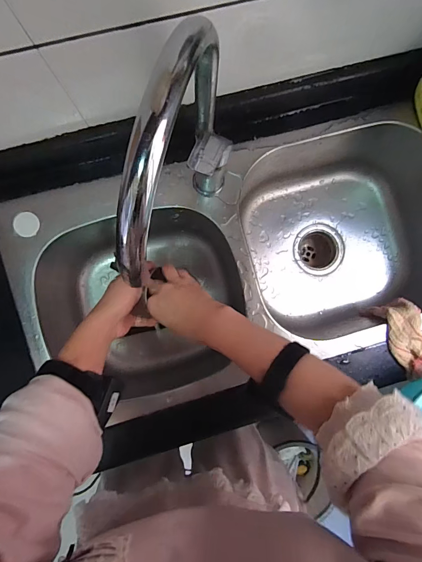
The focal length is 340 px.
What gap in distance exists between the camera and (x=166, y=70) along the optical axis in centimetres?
23.2

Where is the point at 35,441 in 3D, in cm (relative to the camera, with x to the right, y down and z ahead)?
(-15.6, 14.4, 30.6)

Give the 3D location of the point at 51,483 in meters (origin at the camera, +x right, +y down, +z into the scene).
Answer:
(-0.135, 0.173, 0.289)

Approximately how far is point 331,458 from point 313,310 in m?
0.47

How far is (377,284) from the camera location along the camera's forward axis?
729mm

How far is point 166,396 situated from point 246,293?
0.677 ft

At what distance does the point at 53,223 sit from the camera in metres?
0.55

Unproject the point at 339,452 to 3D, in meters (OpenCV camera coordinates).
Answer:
(0.107, 0.143, 0.270)

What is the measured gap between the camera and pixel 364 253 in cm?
74.2

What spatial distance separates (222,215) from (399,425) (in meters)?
0.39

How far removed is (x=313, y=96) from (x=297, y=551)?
0.61 meters

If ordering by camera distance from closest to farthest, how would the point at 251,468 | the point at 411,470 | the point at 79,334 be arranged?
the point at 411,470, the point at 79,334, the point at 251,468

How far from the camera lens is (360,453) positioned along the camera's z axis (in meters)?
0.26

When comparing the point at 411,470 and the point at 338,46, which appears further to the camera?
the point at 338,46

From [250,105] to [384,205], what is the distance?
0.38 meters

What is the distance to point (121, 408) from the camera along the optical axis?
53.8 centimetres

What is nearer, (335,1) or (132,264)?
(132,264)

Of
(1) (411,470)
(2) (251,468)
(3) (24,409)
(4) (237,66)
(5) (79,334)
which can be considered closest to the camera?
(1) (411,470)

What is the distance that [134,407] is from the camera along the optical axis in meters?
0.54

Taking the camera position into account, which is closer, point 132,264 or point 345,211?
point 132,264

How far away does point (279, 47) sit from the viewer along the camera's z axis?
2.119ft

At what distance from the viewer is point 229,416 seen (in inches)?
28.00

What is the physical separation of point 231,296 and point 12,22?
49.6 centimetres
